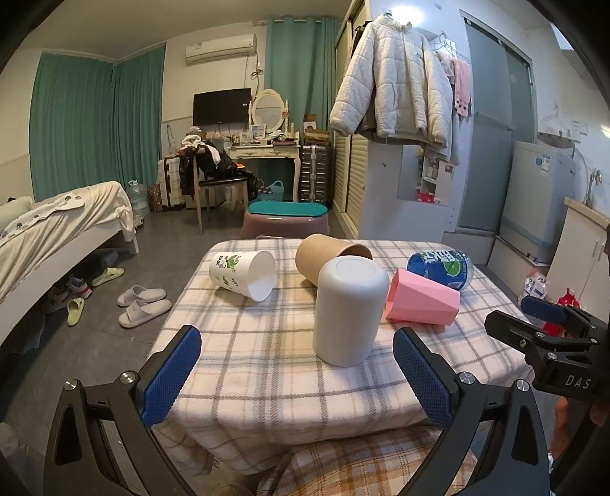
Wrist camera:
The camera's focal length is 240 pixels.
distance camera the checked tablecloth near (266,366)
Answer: 22.9 cm.
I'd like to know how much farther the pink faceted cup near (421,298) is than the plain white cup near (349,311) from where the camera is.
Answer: 6.1 cm.
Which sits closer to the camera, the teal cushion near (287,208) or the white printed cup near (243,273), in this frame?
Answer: The white printed cup.
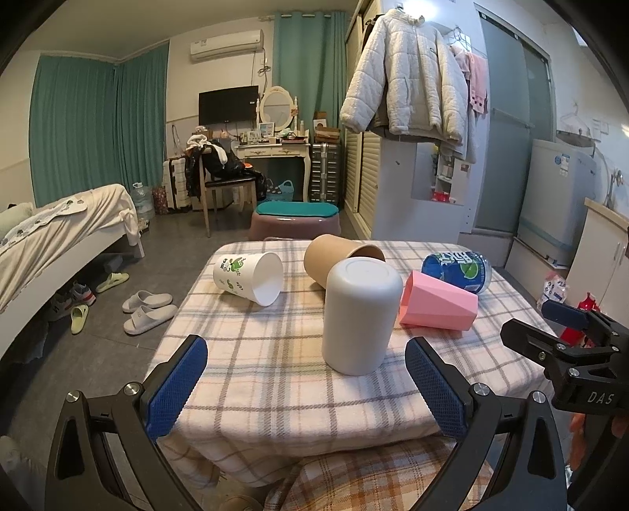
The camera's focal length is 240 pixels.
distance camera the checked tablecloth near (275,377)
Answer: 22.1 cm.
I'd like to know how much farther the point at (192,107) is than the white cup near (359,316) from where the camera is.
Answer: 203.8 cm.
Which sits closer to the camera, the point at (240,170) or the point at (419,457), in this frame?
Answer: The point at (419,457).
